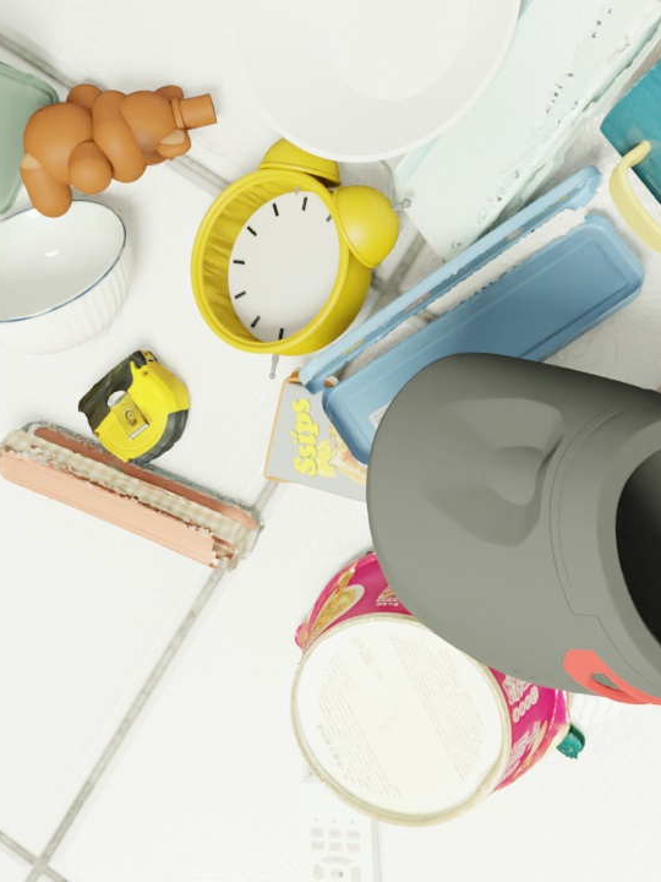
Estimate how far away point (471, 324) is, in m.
0.613
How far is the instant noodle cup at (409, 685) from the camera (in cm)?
70.0
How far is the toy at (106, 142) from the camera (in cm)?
71.9
